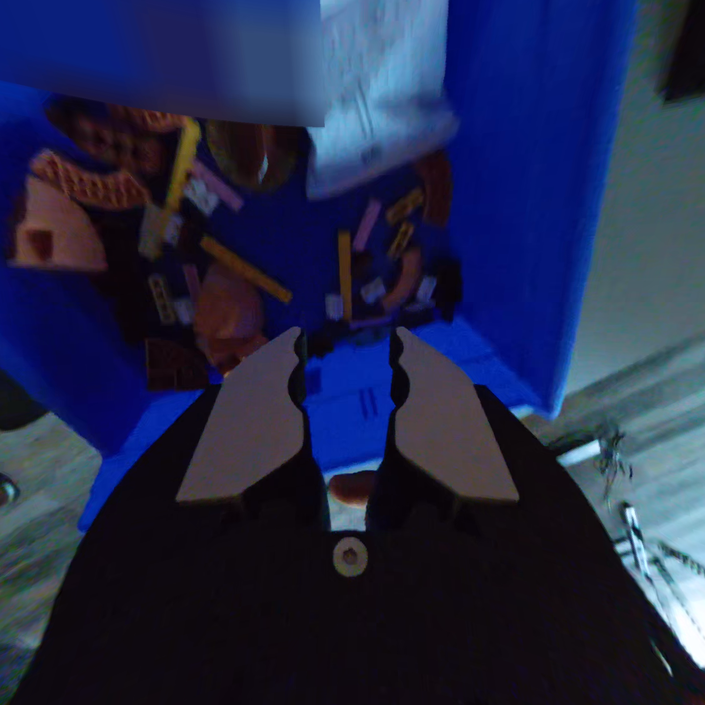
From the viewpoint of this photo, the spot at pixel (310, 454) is 75 millimeters away.
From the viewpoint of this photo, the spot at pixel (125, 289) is 189 millimeters away.
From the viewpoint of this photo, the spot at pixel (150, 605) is 44 millimeters away.
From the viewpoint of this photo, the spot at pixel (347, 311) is 215 millimeters away.
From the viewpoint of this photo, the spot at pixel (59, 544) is 1411 millimeters away.
